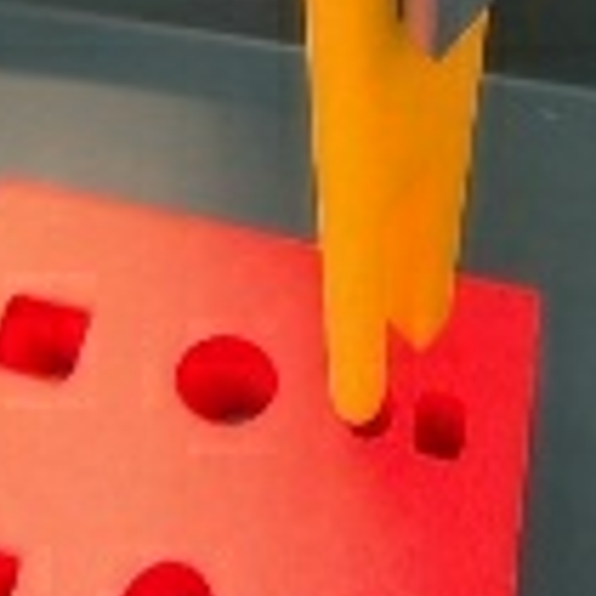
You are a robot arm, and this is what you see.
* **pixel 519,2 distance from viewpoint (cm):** 40.7
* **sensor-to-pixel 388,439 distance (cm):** 31.5
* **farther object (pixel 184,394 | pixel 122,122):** pixel 122,122
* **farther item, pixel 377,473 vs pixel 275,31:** pixel 275,31
